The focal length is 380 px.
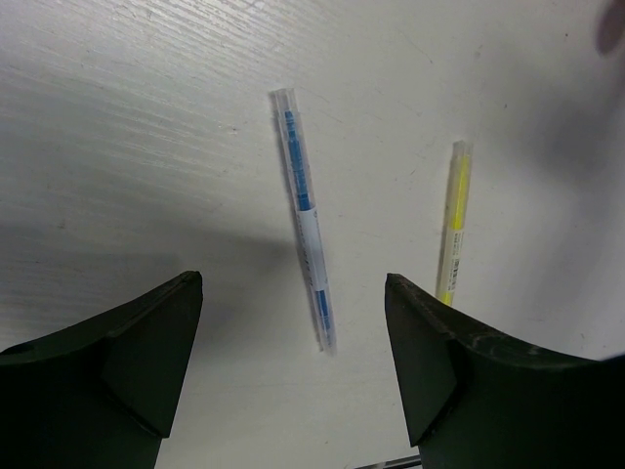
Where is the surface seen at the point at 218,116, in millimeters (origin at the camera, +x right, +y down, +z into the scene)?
(-34, -47, 149)

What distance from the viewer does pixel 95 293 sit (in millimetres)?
156

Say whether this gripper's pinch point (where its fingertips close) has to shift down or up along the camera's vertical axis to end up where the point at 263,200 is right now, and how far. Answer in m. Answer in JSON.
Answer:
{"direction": "up", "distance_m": 0.034}

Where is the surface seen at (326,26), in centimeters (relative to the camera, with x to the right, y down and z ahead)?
(0.9, -8.6, 15.4)

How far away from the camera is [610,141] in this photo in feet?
0.942

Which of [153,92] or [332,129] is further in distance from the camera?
[332,129]

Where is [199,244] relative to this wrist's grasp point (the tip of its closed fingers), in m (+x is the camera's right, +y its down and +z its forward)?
(-0.041, -0.014, 0.019)

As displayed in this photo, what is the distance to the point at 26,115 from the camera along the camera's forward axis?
0.122m

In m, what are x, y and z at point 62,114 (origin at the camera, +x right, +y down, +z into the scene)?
(-0.081, -0.041, 0.126)

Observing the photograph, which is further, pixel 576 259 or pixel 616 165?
pixel 576 259

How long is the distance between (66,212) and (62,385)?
92mm

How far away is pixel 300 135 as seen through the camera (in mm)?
166

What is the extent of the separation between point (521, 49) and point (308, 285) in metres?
0.175

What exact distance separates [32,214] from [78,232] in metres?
0.016

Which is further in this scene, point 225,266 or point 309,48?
point 225,266

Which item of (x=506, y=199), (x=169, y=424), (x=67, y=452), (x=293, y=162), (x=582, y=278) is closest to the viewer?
(x=67, y=452)

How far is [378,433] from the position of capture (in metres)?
0.307

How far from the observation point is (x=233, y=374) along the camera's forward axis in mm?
209

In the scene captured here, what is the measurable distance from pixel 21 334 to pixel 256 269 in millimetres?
98

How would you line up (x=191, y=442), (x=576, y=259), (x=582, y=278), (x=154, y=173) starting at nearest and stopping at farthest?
1. (x=154, y=173)
2. (x=191, y=442)
3. (x=576, y=259)
4. (x=582, y=278)

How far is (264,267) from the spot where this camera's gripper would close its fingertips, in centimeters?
4.2

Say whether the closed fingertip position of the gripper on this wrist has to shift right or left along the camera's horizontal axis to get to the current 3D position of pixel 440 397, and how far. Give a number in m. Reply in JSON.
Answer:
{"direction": "right", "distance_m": 0.036}

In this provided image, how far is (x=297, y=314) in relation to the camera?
21.2cm

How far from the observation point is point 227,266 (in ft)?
0.587

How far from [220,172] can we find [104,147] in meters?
0.043

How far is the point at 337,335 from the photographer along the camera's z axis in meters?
0.235

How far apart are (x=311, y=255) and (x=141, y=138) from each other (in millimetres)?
96
